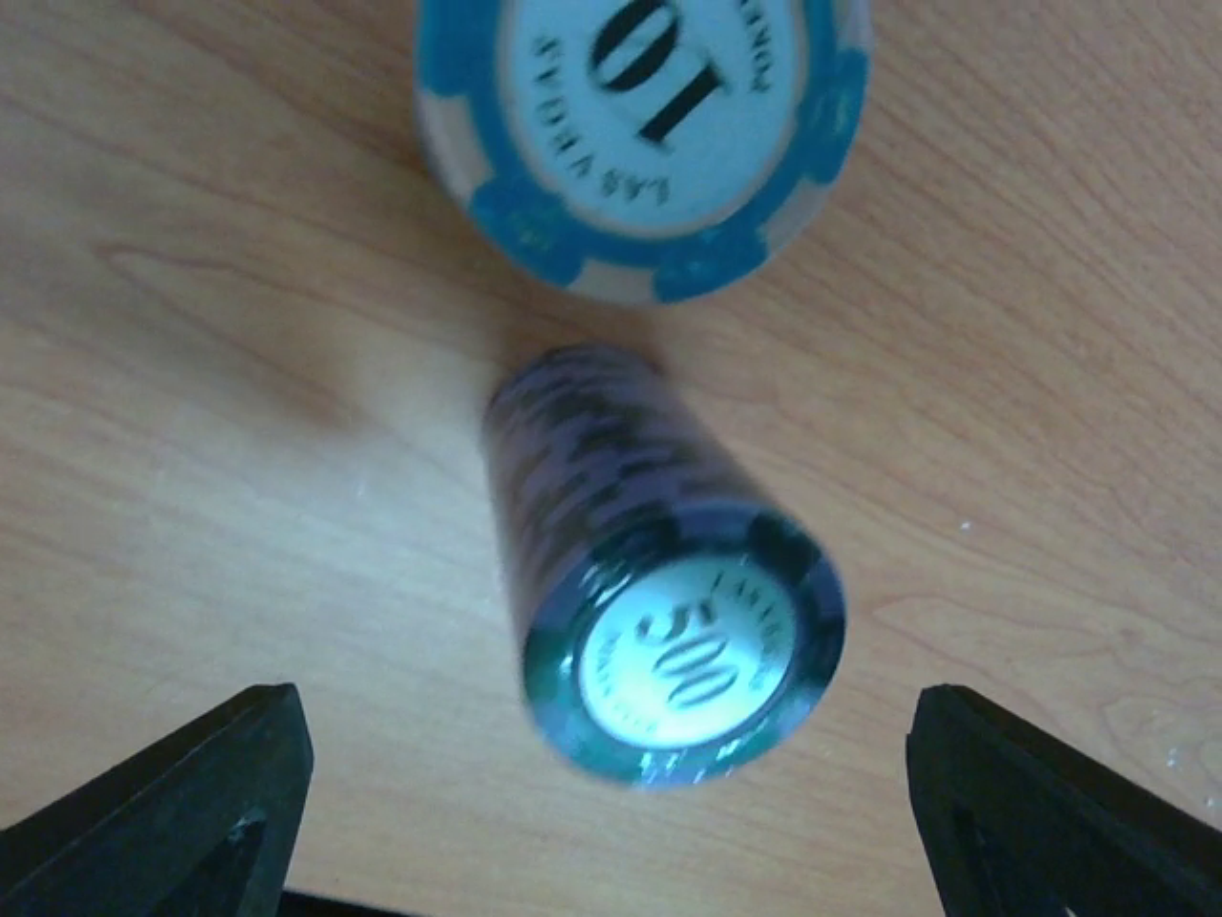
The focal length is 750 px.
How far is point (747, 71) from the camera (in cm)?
6.5
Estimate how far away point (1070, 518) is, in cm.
18.6
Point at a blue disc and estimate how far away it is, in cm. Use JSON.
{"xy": [642, 148], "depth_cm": 6.6}
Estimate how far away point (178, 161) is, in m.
0.116
